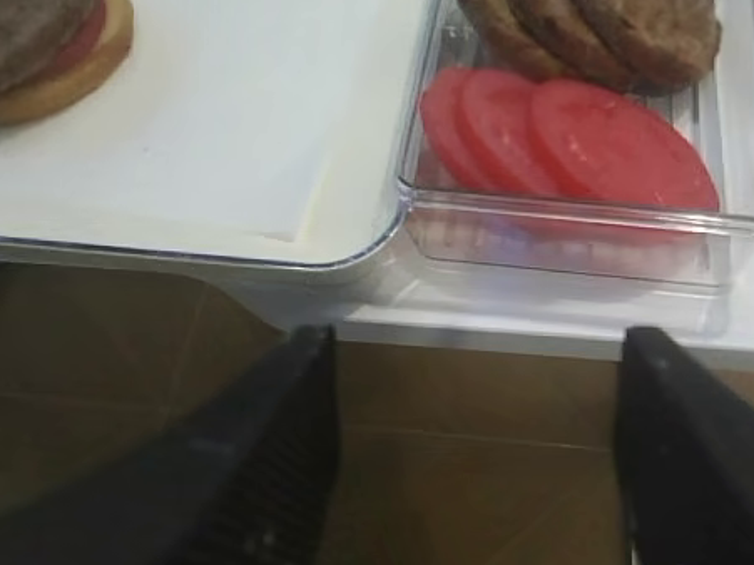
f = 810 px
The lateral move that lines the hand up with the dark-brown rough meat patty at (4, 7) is 19.2 cm left.
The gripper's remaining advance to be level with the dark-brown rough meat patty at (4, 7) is 23.9 cm.
